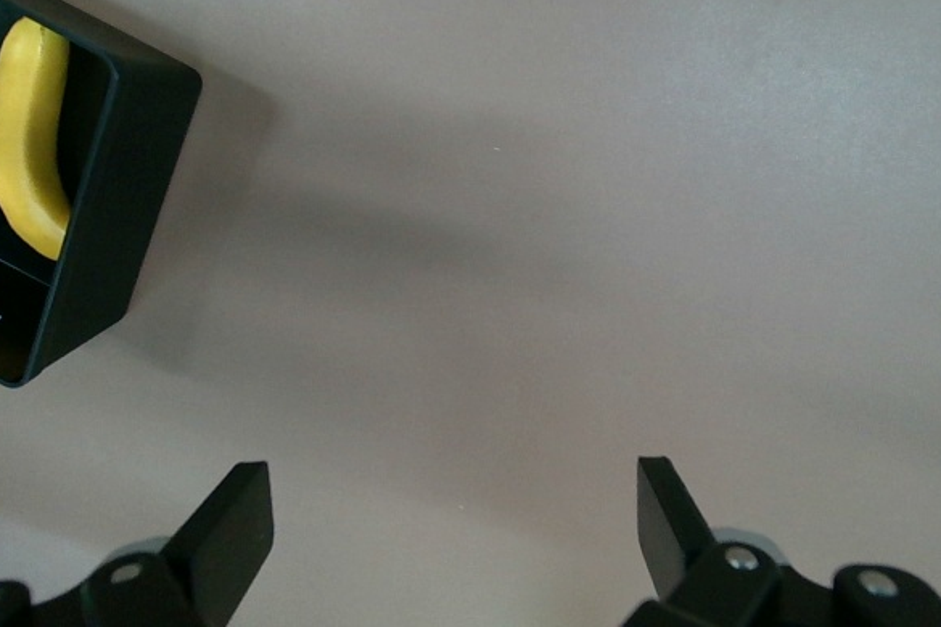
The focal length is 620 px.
### Along the approach vector, what's the offset from the TCP to the banana at pixel (29,79)? Give it in cm. Answer in JSON.
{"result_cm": 27.5}

### Q: in the end effector's frame, how should the end effector translate to align with the banana at pixel (29,79)? Give it in cm. Answer in JSON. Use signs: + is right and down.
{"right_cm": -30.3, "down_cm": -14.1}

